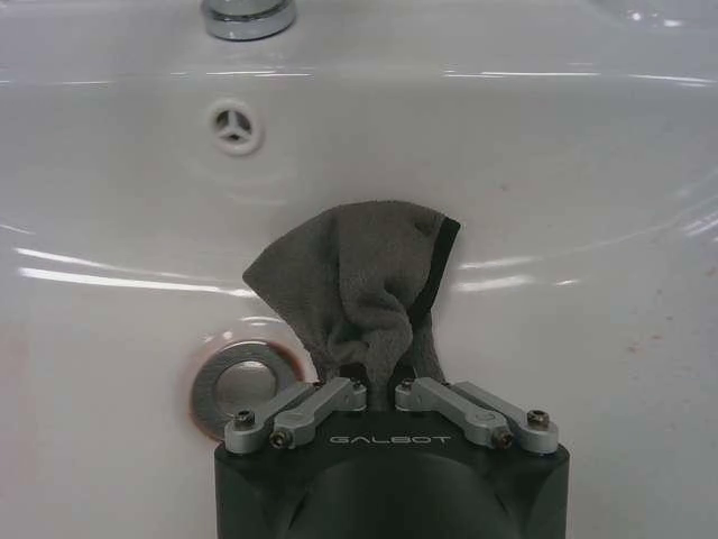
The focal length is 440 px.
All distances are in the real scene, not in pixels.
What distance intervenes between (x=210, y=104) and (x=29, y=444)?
8.14 inches

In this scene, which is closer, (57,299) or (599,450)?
(599,450)

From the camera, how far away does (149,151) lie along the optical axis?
0.231 m

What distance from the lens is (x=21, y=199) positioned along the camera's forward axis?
25.8 cm

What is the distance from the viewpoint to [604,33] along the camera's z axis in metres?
0.207

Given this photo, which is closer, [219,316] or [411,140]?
[411,140]

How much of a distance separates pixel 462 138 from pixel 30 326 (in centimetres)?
28.0

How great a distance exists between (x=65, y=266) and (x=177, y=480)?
0.510 ft

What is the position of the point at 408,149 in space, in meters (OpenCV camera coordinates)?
(0.028, -0.061, 0.217)

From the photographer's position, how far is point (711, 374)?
0.724ft

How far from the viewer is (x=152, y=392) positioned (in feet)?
0.802

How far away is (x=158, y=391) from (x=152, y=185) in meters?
0.115

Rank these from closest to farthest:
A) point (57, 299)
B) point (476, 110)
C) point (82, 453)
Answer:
point (476, 110)
point (82, 453)
point (57, 299)

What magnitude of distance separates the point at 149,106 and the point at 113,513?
8.06 inches

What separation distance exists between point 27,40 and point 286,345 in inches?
8.26

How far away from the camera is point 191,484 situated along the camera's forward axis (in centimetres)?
21.9

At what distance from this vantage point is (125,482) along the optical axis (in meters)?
0.222

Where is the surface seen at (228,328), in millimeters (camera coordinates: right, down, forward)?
(-73, 33, 257)

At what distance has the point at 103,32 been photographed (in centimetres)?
22.7

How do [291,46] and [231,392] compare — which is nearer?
[291,46]

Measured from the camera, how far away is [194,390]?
0.795 ft

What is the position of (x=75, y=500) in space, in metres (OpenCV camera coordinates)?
(-0.140, 0.115, 0.220)

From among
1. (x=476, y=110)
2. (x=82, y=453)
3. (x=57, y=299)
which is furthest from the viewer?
(x=57, y=299)
